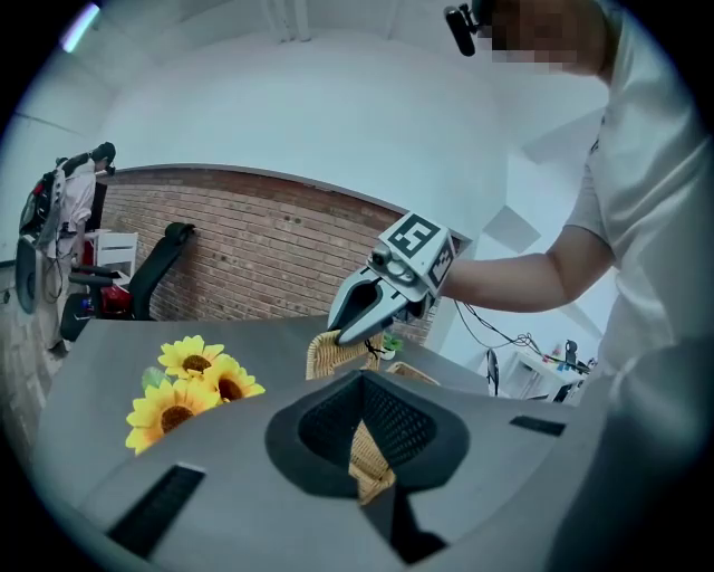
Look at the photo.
Q: Given the spot at (333, 352) and the spot at pixel (336, 142), return the one closer to the camera.
A: spot at (333, 352)
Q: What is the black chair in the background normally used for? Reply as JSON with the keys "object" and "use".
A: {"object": "black chair", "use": "sitting on"}
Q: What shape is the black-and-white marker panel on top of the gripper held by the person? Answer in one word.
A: Square
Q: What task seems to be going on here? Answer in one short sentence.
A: A person is using a hand-held gripper to handle a small woven item on the table.
